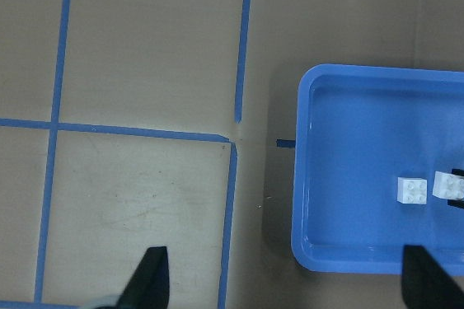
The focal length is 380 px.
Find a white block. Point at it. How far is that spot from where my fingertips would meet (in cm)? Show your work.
Where the fingertips would meet: pixel (287, 250), depth ≈ 16.0 cm
White block: pixel (412, 189), depth ≈ 50.8 cm
Forward = object depth - fingertip depth = 50.8 - 16.0 = 34.8 cm
Right of the fingertips ≈ 19.3 cm
Down from the fingertips ≈ 4.5 cm
Total distance = √(forward² + right² + down²) = √(34.8² + 19.3² + 4.5²) = 40.0 cm
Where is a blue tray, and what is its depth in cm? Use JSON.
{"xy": [375, 125], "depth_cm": 53.0}
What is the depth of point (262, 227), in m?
0.52
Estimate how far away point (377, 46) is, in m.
0.54
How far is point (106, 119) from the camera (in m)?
0.52
